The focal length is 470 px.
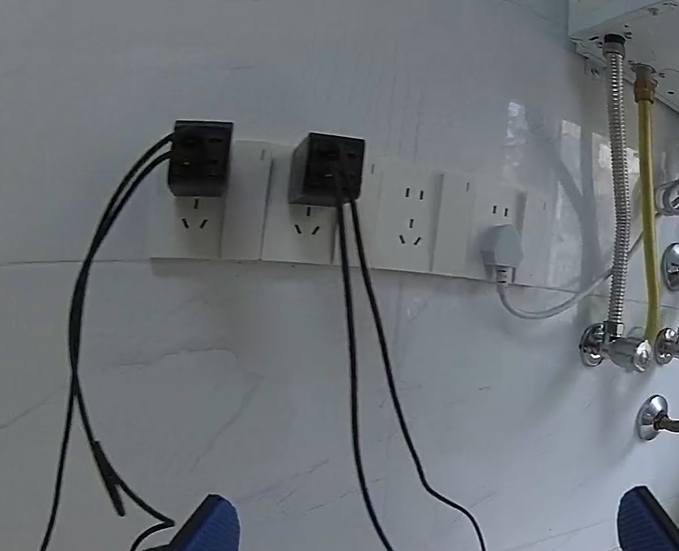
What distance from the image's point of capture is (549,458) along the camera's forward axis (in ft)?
1.492

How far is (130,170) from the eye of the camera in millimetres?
326

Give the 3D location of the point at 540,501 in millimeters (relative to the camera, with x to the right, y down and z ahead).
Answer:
(226, 256, 456)

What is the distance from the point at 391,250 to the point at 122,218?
21.4 cm

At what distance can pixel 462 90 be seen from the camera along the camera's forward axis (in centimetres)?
39.7

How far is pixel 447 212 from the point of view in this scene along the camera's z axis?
0.391 m

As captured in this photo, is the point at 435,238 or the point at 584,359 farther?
the point at 584,359

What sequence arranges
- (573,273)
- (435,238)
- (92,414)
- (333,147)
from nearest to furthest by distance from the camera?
1. (333,147)
2. (92,414)
3. (435,238)
4. (573,273)

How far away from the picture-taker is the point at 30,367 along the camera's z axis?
1.007 feet

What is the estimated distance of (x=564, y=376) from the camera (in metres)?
0.451

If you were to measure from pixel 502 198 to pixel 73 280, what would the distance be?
0.367m

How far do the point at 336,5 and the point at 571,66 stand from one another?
0.257 metres

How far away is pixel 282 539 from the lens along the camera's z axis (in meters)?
0.370

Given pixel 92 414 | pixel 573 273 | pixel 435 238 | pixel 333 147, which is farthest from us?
pixel 573 273

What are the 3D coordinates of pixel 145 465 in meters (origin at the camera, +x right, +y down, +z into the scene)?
(-0.163, 0.143, 0.336)

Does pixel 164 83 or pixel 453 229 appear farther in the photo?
pixel 453 229

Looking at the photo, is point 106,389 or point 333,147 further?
point 106,389

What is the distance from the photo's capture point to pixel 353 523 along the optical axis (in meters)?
0.390

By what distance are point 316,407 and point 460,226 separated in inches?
7.69

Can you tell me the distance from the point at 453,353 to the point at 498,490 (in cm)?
16.8

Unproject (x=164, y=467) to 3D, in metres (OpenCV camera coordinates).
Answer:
(-0.148, 0.145, 0.340)

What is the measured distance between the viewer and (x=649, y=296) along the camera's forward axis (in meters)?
0.436

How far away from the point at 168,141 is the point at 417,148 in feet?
0.656
